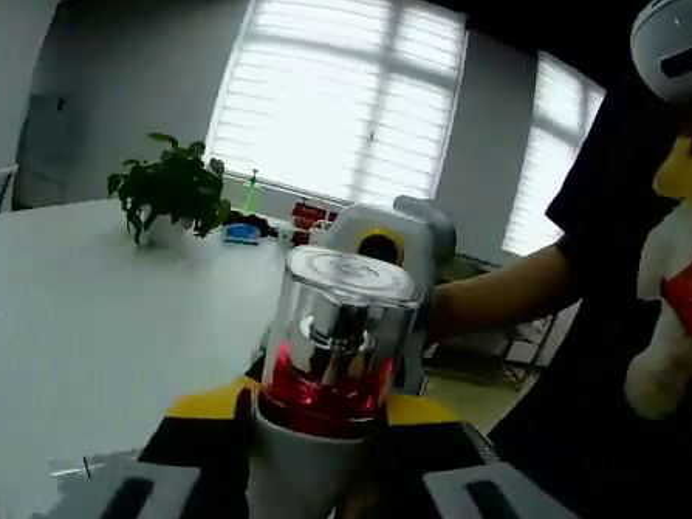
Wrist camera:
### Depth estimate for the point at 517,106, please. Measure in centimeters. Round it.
Looks like 218cm.

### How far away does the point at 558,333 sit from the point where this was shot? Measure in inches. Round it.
It's roughly 96in from the lens.

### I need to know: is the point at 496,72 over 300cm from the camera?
no

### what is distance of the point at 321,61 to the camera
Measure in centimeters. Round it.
217cm.

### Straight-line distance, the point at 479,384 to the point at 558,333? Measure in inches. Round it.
Best guess: 39in.

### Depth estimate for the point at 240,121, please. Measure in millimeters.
Roughly 2270mm from the viewpoint.

